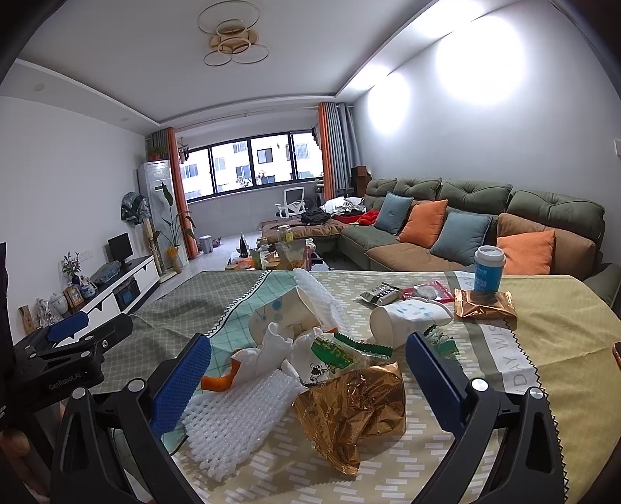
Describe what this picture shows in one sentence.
A gripper is held over a cloth-covered table strewn with wrappers, bubble wrap and paper cups, with a living room and a green and brown sofa behind it.
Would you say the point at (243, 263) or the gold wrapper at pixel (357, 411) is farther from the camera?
The point at (243, 263), by depth.
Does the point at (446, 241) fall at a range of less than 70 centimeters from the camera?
no
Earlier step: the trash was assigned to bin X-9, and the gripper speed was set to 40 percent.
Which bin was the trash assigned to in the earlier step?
The trash was assigned to bin X-9.
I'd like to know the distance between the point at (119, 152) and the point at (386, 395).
Just about 367 centimeters.
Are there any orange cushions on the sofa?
Yes, there are orange cushions on the sofa.
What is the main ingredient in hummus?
Chickpeas
